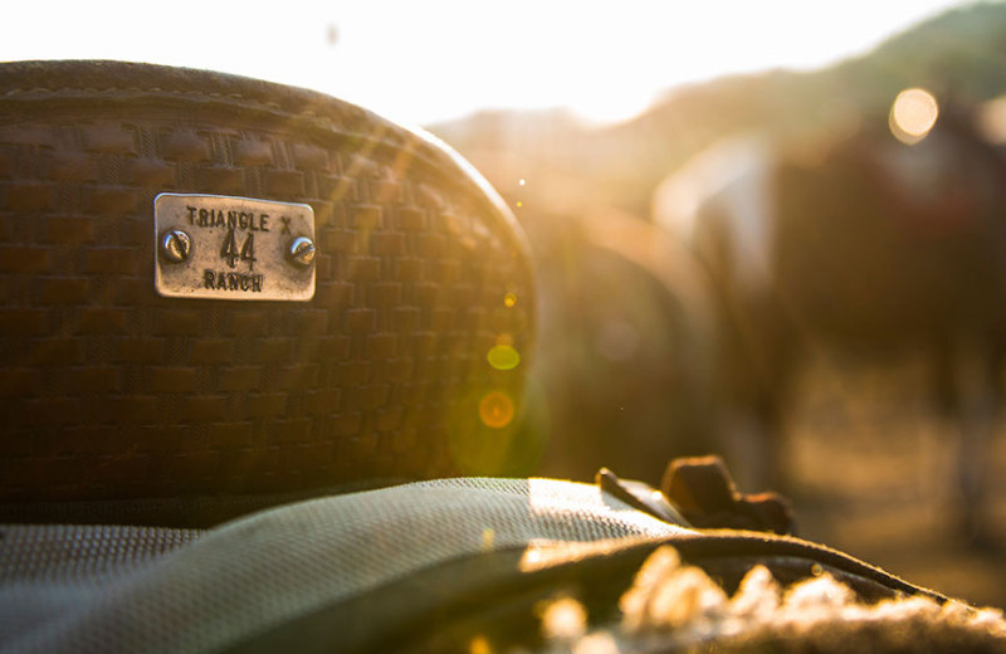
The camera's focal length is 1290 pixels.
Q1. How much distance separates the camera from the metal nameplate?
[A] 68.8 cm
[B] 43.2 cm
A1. B

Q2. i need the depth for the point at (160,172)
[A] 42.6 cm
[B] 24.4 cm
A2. A

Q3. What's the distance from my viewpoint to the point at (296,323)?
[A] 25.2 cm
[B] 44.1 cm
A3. B

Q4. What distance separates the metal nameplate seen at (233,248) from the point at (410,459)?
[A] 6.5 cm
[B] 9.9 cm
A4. B

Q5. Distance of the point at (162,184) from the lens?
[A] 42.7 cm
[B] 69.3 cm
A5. A

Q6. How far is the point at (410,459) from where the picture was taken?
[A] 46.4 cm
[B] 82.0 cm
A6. A

